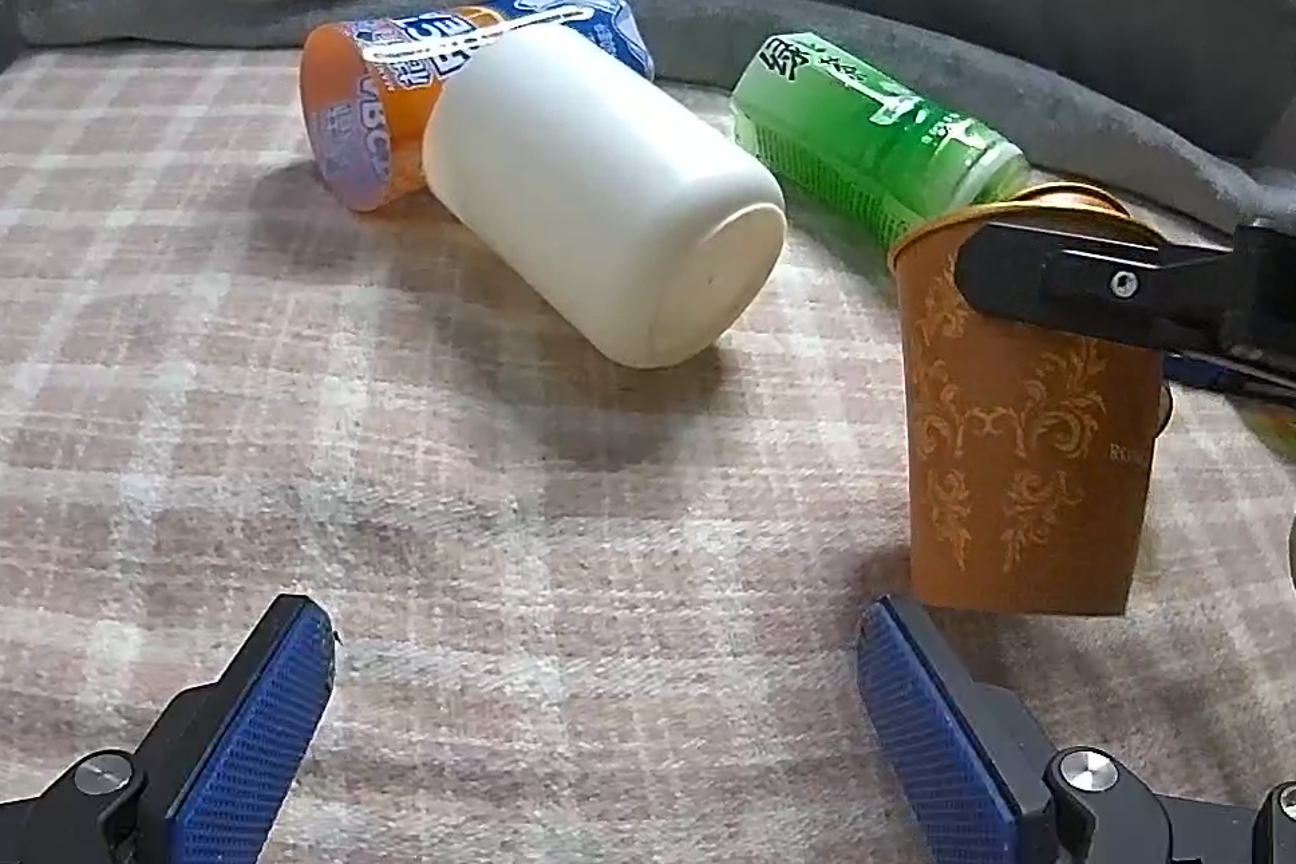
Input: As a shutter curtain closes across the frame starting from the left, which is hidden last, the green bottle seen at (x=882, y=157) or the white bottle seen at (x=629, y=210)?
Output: the green bottle
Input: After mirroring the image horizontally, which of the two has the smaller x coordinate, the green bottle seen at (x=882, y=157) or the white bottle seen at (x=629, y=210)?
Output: the green bottle
